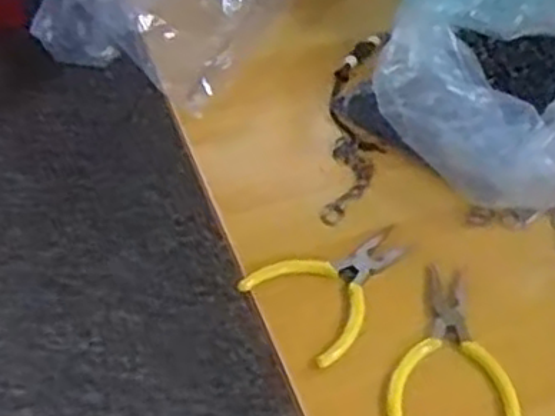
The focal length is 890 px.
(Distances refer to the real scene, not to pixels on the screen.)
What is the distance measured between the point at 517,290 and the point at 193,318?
629 millimetres

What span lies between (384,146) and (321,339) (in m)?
0.18

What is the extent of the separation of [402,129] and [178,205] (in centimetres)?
66.1

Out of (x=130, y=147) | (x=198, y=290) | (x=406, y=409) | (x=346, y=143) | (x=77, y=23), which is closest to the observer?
(x=406, y=409)

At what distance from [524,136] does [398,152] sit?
0.342 feet

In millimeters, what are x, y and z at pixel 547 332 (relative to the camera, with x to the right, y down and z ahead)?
(169, 78, 557)

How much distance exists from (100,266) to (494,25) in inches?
26.76

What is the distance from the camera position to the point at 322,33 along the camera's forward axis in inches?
29.61

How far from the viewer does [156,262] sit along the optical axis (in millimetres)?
1196

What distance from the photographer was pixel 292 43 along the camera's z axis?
741 millimetres

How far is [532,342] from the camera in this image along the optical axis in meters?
0.55

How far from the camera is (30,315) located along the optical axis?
114.6cm

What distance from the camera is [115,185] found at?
1.28 m

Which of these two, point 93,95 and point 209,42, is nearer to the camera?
point 209,42

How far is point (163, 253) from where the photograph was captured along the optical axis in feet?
3.95

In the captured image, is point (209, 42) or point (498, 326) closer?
point (498, 326)

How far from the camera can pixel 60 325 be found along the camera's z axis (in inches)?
44.79

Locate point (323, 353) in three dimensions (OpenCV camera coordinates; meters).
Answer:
(0.028, 0.087, 0.534)

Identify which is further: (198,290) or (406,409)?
(198,290)

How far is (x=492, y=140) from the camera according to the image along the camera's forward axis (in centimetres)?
58.0

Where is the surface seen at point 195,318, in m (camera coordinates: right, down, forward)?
(-0.105, 0.141, 1.144)

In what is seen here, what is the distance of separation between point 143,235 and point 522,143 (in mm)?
741

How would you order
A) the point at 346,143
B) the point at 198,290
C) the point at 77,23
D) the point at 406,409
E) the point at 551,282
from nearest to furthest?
the point at 406,409
the point at 551,282
the point at 346,143
the point at 77,23
the point at 198,290
